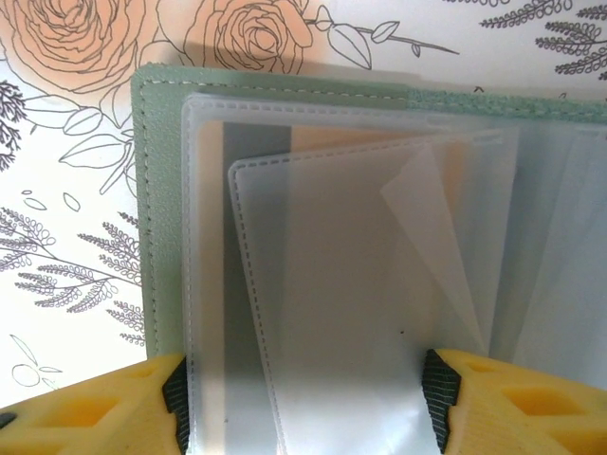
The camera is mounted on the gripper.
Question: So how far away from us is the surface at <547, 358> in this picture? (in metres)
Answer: The camera is 0.093 m from the surface at <547, 358>.

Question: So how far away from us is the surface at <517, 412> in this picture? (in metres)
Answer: The camera is 0.061 m from the surface at <517, 412>.

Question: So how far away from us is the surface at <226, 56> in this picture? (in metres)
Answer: The camera is 0.083 m from the surface at <226, 56>.

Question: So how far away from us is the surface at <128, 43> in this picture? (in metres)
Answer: The camera is 0.084 m from the surface at <128, 43>.

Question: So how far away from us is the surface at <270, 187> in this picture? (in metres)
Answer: The camera is 0.078 m from the surface at <270, 187>.

